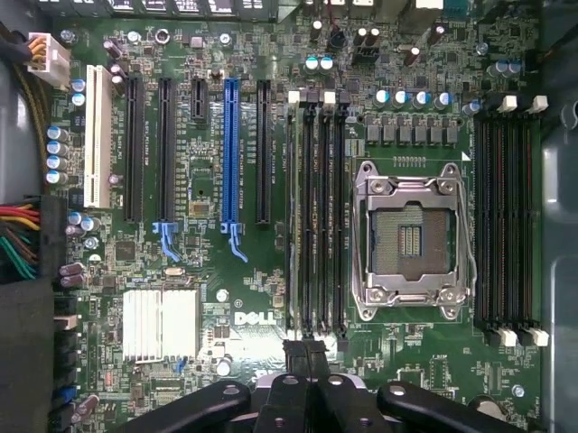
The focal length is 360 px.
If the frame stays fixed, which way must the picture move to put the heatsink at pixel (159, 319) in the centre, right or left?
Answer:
right
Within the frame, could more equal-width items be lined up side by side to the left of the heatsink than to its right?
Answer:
no
